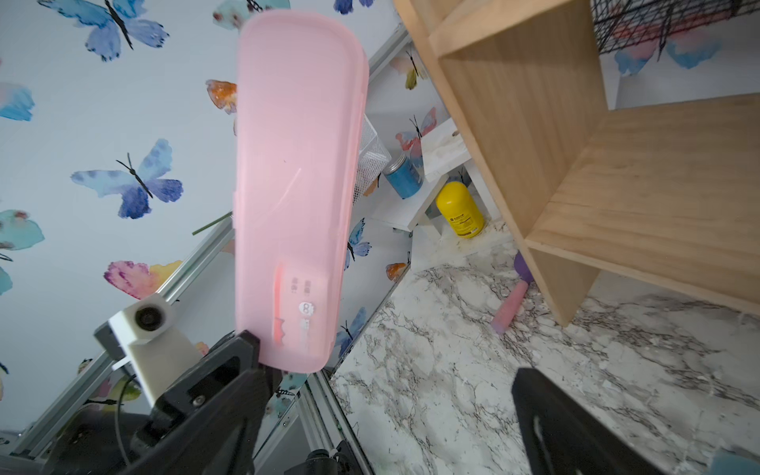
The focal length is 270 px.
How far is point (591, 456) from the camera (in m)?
0.066
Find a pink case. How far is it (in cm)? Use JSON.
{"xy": [302, 60], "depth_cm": 14.2}
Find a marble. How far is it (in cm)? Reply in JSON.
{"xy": [653, 358], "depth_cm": 33.6}
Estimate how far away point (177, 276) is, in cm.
46.8
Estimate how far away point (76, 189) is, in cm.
42.5
